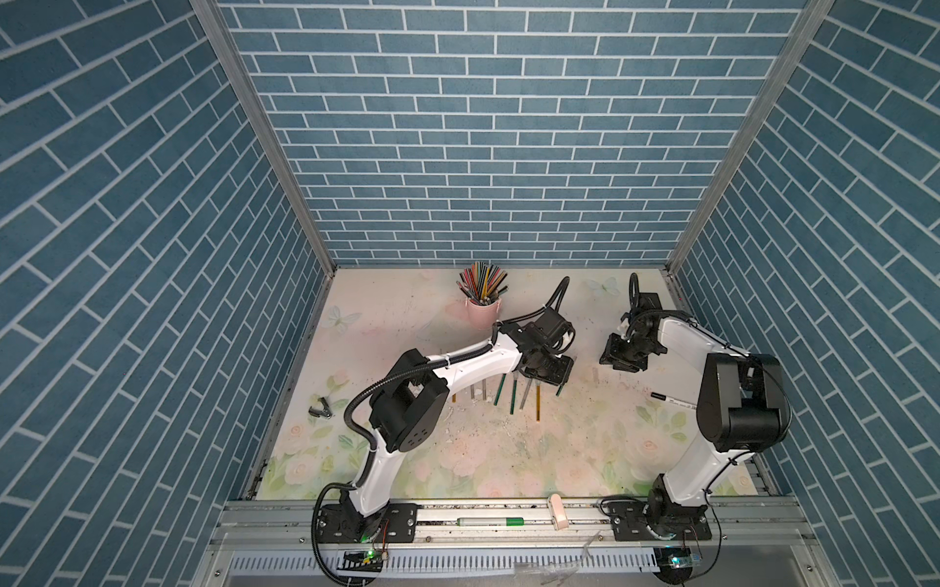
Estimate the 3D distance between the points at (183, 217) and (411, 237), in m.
0.594
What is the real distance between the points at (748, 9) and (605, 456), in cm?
99.5
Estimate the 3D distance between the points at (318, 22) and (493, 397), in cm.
92.2
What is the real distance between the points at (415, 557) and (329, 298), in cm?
77.0
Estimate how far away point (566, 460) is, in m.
0.839
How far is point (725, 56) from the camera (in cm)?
78.9
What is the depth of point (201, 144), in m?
0.712
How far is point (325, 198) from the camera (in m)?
1.063
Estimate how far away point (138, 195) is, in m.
0.581
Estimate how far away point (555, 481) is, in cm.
81.0
